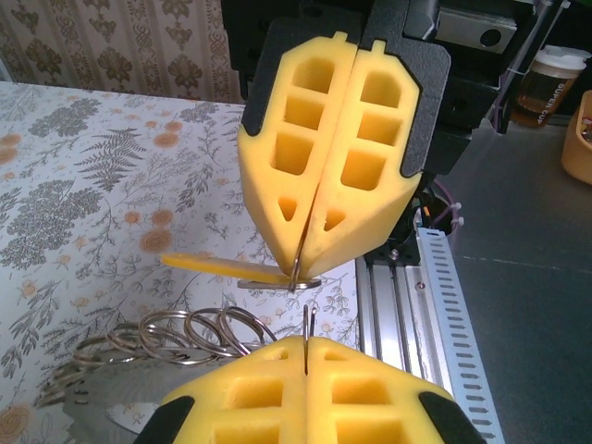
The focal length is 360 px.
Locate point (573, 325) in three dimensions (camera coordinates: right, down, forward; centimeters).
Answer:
(32.6, 12.2, 42.4)

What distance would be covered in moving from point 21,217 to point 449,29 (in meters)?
0.54

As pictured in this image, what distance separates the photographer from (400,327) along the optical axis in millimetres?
406

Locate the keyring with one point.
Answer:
(305, 322)

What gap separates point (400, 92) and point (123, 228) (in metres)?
0.45

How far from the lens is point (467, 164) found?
0.62 metres

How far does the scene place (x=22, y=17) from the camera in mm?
662

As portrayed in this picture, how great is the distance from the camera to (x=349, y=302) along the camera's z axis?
1.384 feet

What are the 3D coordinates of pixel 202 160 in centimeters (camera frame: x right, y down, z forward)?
(-15.4, -9.9, 57.2)

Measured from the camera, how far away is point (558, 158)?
2.152ft

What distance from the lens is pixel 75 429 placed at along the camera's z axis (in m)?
0.31

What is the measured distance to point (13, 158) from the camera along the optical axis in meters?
0.54

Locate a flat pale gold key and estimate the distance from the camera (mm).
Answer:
[223, 268], 108 mm

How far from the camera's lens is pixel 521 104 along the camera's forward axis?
27.23 inches

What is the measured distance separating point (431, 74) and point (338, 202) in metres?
0.04

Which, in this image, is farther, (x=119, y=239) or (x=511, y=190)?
(x=511, y=190)

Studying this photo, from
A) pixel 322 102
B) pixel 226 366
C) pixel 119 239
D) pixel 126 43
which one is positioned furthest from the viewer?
pixel 126 43

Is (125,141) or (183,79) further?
(183,79)

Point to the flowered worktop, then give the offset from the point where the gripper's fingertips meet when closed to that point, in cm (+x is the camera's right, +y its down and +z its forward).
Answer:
[75,185], offset (-32.3, -8.8, 41.8)

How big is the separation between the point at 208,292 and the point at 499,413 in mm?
326
